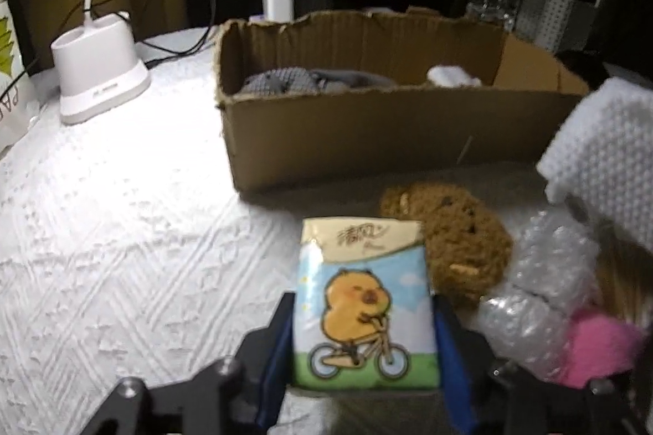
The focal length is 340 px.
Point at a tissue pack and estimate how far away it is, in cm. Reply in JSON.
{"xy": [365, 304], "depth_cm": 10.2}
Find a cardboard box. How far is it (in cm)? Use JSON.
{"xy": [392, 127], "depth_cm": 17.7}
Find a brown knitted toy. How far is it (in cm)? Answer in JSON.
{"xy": [448, 232], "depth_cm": 15.2}
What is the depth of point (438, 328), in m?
0.100
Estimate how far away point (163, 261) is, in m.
0.157
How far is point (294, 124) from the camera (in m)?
0.157
